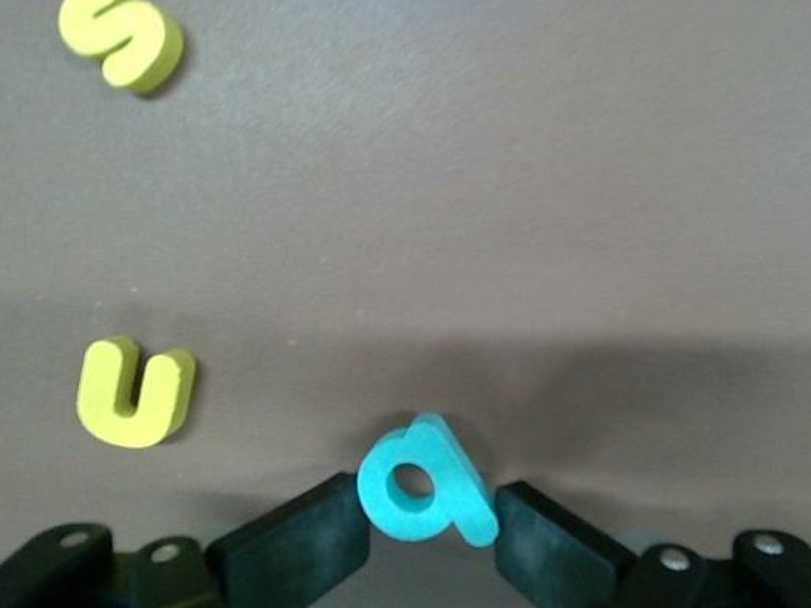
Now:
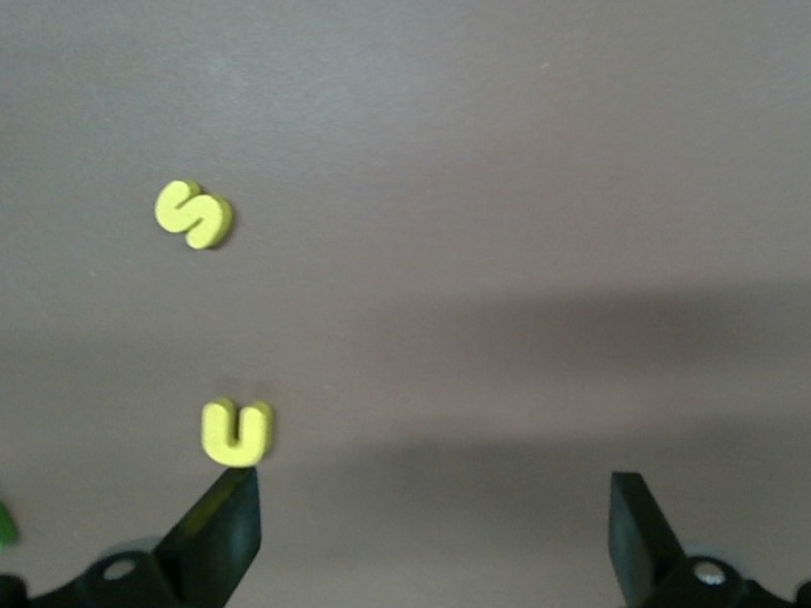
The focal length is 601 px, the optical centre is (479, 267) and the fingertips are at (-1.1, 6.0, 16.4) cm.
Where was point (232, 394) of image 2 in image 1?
[139, 333]
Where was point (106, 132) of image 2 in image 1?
out of view
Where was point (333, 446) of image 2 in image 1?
[282, 435]
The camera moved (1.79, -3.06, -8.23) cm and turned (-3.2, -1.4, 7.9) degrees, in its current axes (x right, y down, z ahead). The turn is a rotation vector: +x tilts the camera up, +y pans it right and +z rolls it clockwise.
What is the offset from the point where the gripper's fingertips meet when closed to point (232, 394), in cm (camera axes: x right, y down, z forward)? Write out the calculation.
In image 1: (139, 333)
Lens distortion: small
Without the rotation = (139, 333) rotated by (3.2, 1.4, -7.9) degrees = (170, 343)
Shift in x = 170 - 232 = -62 px
Pixels from centre = 170 - 479 = -309 px
Depth = (focal length * move right - pixels from centre * move ahead) / shift = (601 * 1.79 - (-309) * (-8.23)) / (-62) = (1075.79 - 2543.07) / (-62) = -1467.28 / (-62) = 23.7 cm
Right of the camera = (x - centre x) * depth / focal length = (232 - 479) * 23.7 / 601 = -9.7 cm
Down from the camera = (y - centre y) * depth / focal length = (394 - 267) * 23.7 / 601 = 5.0 cm
From the fingertips = (right, down, depth) - fingertips = (-9.7, 5.0, 23.7) - (-1.1, 6.0, 16.4) = (-8.6, -1.0, 7.3) cm
Would the fingertips close on that exact spot? no
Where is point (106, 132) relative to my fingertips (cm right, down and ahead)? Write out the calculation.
In image 1: out of view, so can't triangulate
Estimated depth ≈ 22.1 cm
Right of the camera ≈ -13.9 cm
Down from the camera ≈ -5.0 cm
From the fingertips = (right, down, depth) - fingertips = (-13.9, -5.0, 22.1) - (-1.1, 6.0, 16.4) = (-12.8, -11.0, 5.7) cm
Would the fingertips close on that exact spot? no
